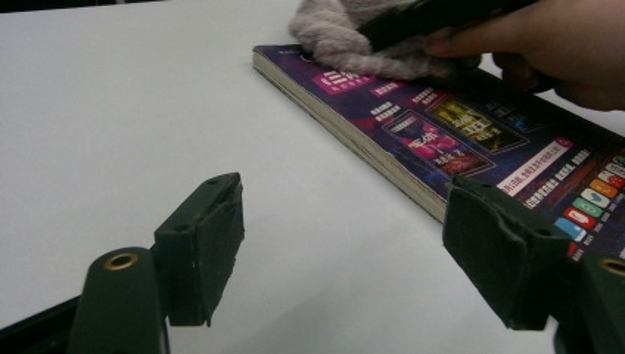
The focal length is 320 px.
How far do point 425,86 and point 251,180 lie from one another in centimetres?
17.0

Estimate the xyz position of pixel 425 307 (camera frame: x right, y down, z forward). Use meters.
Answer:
(0.047, 0.055, 0.134)

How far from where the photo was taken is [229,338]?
0.12 meters

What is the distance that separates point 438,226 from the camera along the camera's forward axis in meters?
0.17

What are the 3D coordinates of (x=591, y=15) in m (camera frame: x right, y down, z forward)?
(0.160, -0.092, 0.182)

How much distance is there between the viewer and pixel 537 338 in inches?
4.64

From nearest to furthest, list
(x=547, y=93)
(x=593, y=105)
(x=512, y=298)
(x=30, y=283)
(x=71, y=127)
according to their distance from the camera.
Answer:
(x=512, y=298) < (x=30, y=283) < (x=71, y=127) < (x=593, y=105) < (x=547, y=93)

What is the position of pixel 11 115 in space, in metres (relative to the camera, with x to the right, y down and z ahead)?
(-0.180, -0.037, 0.190)

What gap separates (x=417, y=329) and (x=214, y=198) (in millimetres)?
98

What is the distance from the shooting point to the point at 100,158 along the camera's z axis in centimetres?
17.3

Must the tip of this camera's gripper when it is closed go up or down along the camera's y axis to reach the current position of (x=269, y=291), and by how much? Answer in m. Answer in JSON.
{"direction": "down", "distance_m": 0.040}

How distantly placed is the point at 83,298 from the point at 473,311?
0.14 m

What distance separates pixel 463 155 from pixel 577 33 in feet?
0.31

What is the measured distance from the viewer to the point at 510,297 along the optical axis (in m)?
0.07

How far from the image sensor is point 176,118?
20.6 cm

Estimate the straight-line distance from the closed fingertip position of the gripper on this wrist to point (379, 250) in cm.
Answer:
5.3

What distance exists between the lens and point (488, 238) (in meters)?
0.08

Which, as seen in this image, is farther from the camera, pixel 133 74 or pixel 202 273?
pixel 133 74

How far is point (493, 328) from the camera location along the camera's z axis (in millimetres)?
131

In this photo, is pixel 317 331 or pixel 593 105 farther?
pixel 593 105

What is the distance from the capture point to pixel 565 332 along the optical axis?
64 mm

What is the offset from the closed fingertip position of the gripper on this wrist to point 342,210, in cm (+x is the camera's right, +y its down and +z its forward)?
(0.6, 1.0, 5.4)

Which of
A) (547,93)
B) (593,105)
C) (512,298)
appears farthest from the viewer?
(547,93)

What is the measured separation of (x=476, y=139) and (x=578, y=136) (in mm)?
86

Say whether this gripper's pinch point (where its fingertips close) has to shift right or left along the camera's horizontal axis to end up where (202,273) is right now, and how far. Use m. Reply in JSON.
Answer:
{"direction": "left", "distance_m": 0.034}

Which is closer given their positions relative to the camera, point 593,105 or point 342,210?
point 342,210
